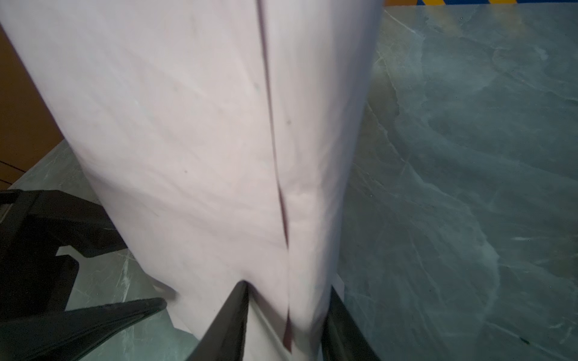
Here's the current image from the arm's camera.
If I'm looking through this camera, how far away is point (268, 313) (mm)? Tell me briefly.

In this image, the depth of point (268, 313) is roughly 90 millimeters.

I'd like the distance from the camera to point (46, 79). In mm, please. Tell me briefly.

Measured from the camera, point (46, 79) is 81 millimeters away.

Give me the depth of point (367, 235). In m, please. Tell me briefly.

The range from the camera to point (367, 235) is 0.181 meters.

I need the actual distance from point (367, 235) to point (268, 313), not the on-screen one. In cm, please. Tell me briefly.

The straight-line distance between point (367, 235) and point (268, 313) is 12.2 centimeters.

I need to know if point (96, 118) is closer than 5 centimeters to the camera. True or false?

false

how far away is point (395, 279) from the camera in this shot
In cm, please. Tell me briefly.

From where the picture was taken, point (395, 279) is about 15.9 centimeters away.

